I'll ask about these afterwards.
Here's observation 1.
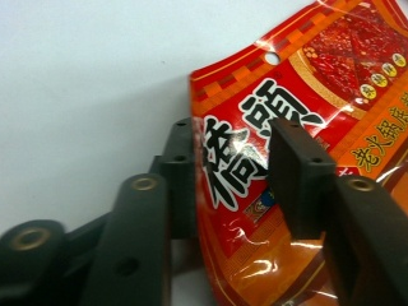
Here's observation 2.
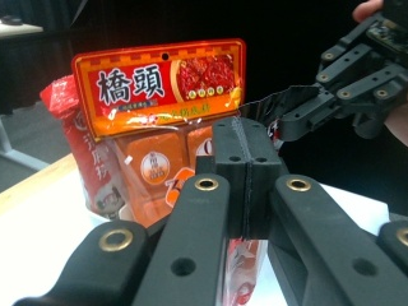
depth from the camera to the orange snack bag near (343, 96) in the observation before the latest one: 12.7 centimetres.
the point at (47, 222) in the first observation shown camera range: 6.2 centimetres.
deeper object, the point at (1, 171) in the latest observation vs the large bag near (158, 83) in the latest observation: The point at (1, 171) in the latest observation.
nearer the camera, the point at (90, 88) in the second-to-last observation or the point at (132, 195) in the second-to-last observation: The point at (132, 195) in the second-to-last observation.
